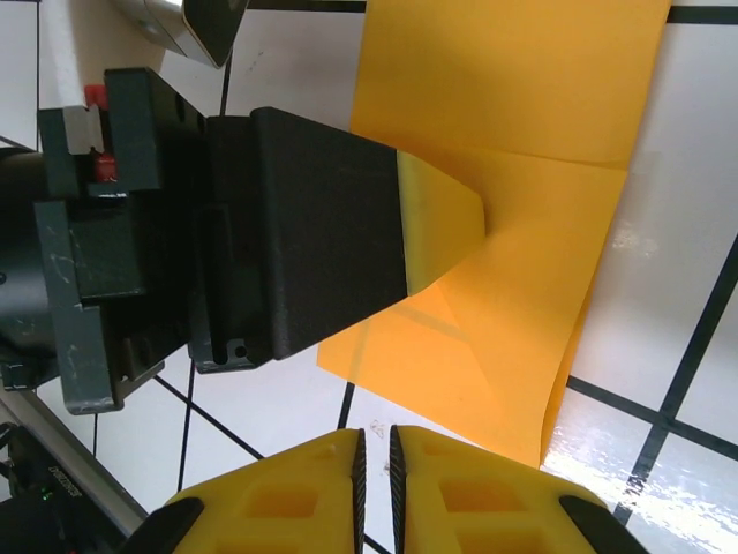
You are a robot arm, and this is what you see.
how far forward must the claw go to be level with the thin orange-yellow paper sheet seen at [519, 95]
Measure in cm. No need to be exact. Around 8 centimeters forward.
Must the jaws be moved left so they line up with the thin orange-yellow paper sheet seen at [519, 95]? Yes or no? no
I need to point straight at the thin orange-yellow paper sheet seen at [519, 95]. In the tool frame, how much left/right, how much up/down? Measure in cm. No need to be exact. It's 4 centimeters right and 6 centimeters up.
